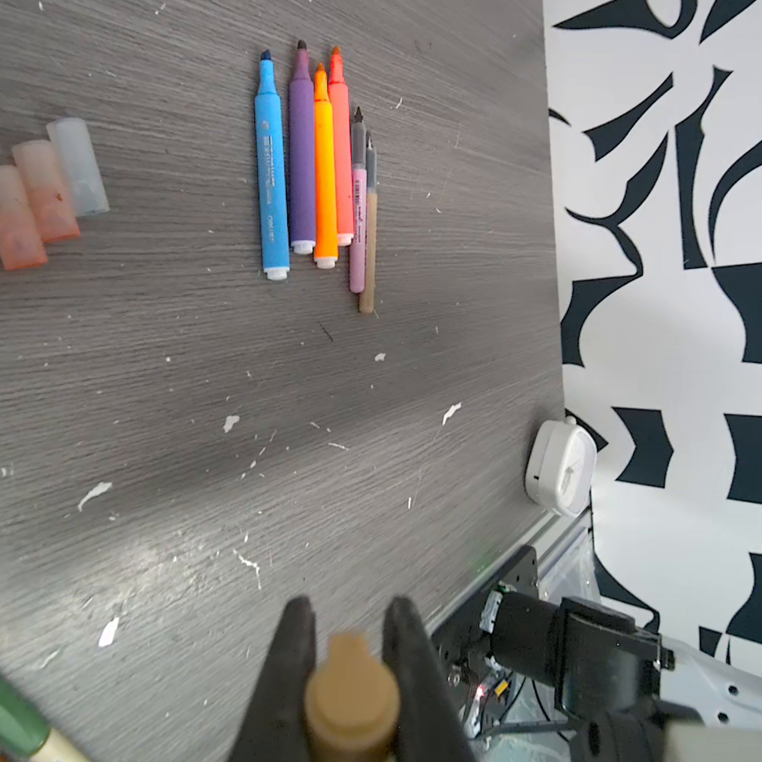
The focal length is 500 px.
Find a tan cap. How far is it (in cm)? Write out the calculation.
Pixel: (351, 700)
Opposite edges: (304, 723), (397, 723)
Apparent size = 397 - 304 = 93 px
Actual size ≈ 1.2 cm
Depth = focal length × actual size / apparent size = 500 × 1.2 / 93 = 6.5 cm
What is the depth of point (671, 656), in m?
0.37
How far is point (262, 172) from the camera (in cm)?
29.0
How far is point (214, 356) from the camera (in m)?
0.27
